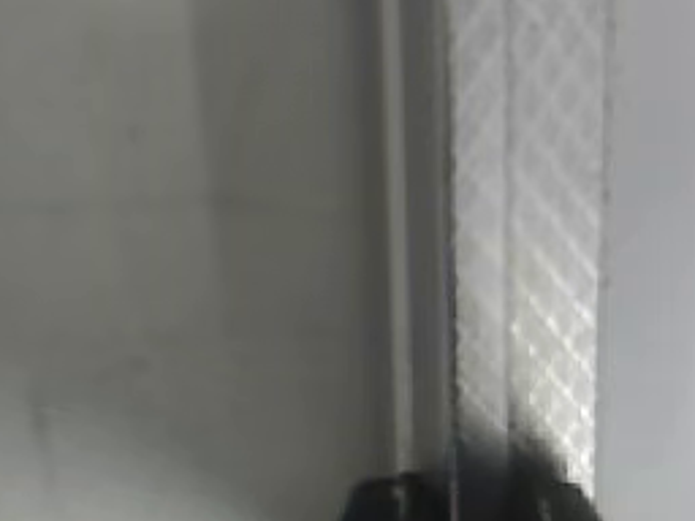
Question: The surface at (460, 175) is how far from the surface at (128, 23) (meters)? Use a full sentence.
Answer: A straight line from the surface at (128, 23) to the surface at (460, 175) would be 0.028 m long.

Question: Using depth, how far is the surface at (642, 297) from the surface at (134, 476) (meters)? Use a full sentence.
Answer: The straight-line distance between the surface at (642, 297) and the surface at (134, 476) is 0.047 m.

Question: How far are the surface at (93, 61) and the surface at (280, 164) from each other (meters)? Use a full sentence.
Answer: Taking depth into account, the surface at (93, 61) and the surface at (280, 164) are 0.017 m apart.

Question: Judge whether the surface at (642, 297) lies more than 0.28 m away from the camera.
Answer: No.

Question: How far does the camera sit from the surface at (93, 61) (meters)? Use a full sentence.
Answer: The distance from the camera to the surface at (93, 61) is 0.101 m.

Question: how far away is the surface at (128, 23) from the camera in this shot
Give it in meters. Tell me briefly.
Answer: The surface at (128, 23) sits 0.100 m from the camera.

